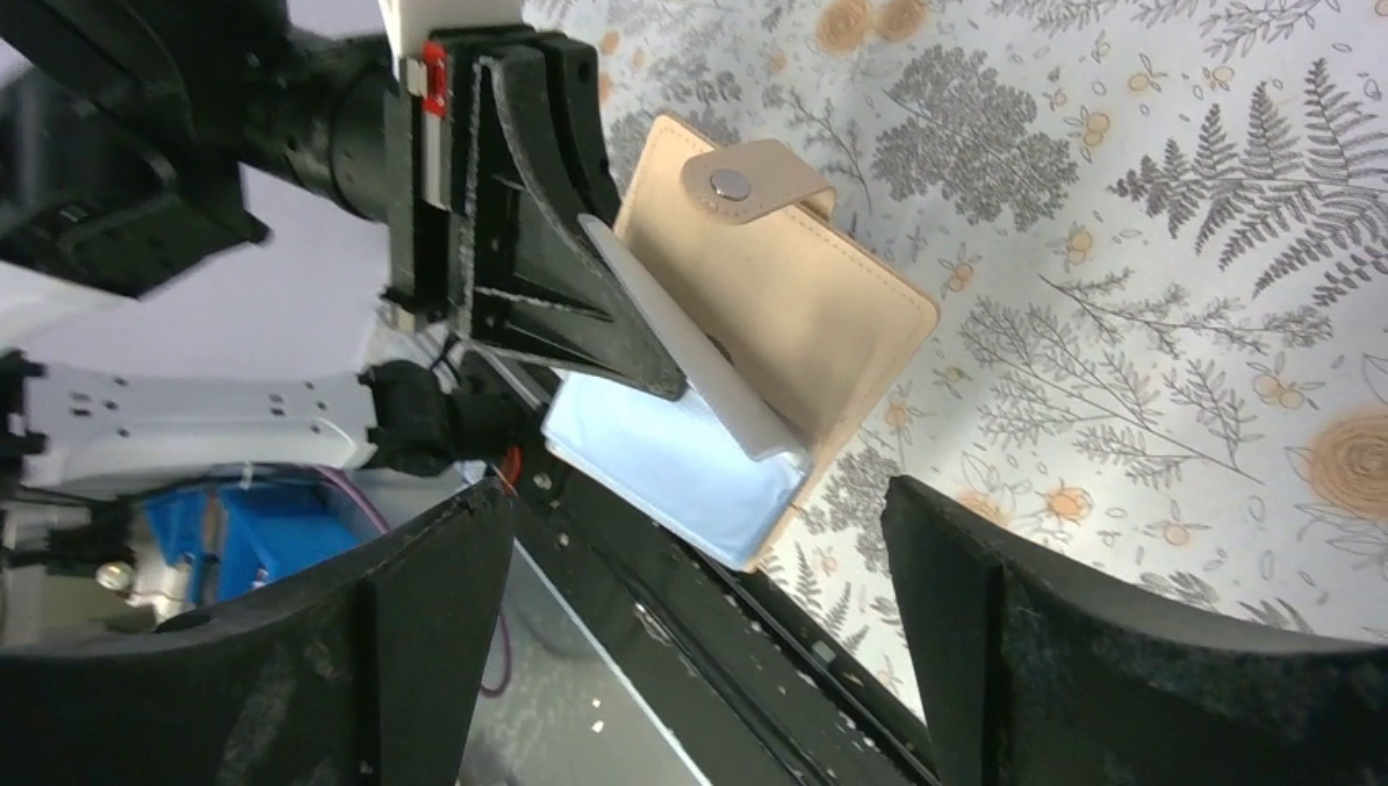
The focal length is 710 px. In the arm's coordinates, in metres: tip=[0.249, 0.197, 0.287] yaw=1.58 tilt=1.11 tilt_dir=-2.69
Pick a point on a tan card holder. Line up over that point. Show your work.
Tan card holder: at (817, 320)
Spot straight below the gripper: (1064, 464)
Gap right in the picture ≈ -0.013 m
Gap up in the picture ≈ 0.046 m
Picture right, in the arm's axes = (cos(yaw), sin(yaw)) = (cos(1.58), sin(1.58)) = (-0.009, 1.000)
Picture up, in the arm's axes = (-sin(yaw), cos(yaw)) = (-1.000, -0.009)
Move = gap right × picture right + gap up × picture up = -0.013 × (-0.009, 1.000) + 0.046 × (-1.000, -0.009) = (-0.046, -0.013) m
Target = tip + move = (0.249, 0.197) + (-0.046, -0.013) = (0.203, 0.184) m
Length of the move = √((-0.046)² + (-0.013)²) = 0.048 m
Already lined up (within 0.02 m)? 0.048 ≥ 0.02, so no
